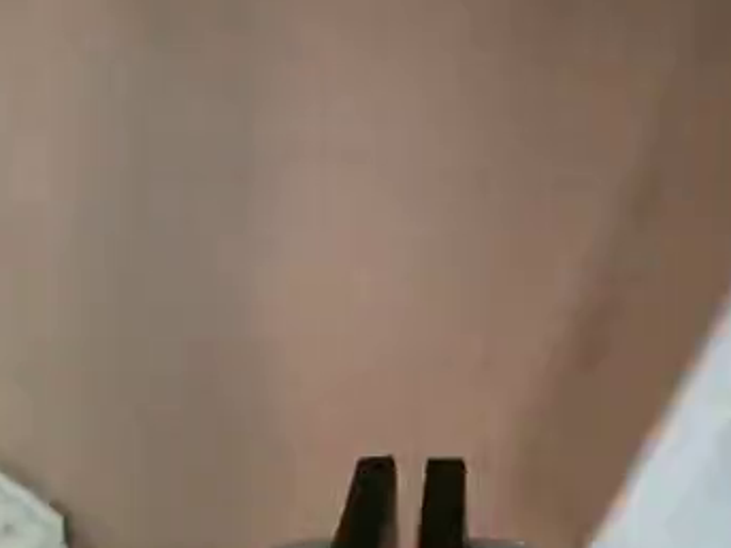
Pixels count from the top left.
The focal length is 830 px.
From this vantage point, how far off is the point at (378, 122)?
15.5 inches
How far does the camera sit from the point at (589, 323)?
13.4 inches
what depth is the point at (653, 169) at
12.1 inches
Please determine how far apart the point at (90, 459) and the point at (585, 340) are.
16.9 inches
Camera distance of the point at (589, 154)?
12.7 inches
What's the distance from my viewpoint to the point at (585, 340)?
13.5 inches
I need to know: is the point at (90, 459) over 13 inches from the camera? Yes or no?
yes
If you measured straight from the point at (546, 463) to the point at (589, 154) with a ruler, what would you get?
5.6 inches
